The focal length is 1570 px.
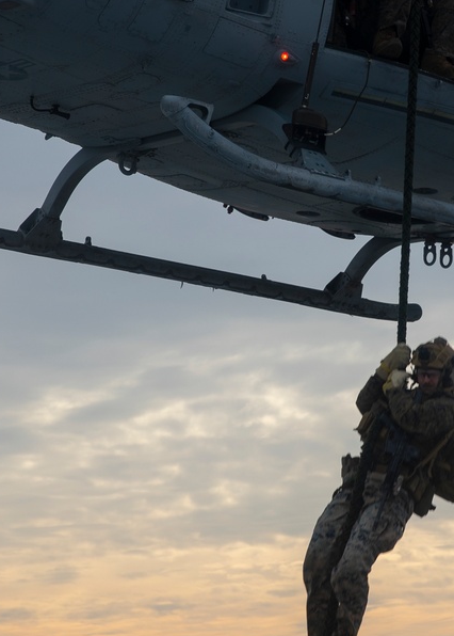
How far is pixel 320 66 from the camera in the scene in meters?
11.4

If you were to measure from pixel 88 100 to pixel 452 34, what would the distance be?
9.29 ft

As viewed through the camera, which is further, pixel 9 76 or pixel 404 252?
pixel 9 76

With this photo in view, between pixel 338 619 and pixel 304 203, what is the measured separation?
205 inches

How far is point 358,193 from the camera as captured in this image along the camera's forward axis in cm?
1074

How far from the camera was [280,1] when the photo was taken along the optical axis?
1121 centimetres

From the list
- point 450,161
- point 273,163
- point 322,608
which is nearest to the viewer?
point 322,608

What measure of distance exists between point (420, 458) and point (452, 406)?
12.7 inches

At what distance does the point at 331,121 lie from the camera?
1165 cm

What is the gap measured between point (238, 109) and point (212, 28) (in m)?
0.74

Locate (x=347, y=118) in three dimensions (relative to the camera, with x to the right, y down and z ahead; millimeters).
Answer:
(905, -1487, 11678)

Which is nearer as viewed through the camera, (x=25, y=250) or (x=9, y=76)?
(x=9, y=76)

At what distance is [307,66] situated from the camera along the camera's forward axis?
11.4 metres

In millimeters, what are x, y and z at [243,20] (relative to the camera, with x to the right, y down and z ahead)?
(118, -2104, 11105)

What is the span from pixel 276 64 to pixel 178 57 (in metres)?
0.75

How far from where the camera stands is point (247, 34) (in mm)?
11120

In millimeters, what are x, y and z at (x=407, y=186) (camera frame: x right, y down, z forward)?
(994, -725, 8579)

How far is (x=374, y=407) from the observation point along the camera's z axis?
8.32 m

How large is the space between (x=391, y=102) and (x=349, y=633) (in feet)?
16.6

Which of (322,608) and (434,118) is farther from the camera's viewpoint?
(434,118)

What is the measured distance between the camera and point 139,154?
1227 cm

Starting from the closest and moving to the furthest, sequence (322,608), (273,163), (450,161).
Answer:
(322,608) < (273,163) < (450,161)

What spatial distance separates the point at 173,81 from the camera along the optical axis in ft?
36.5
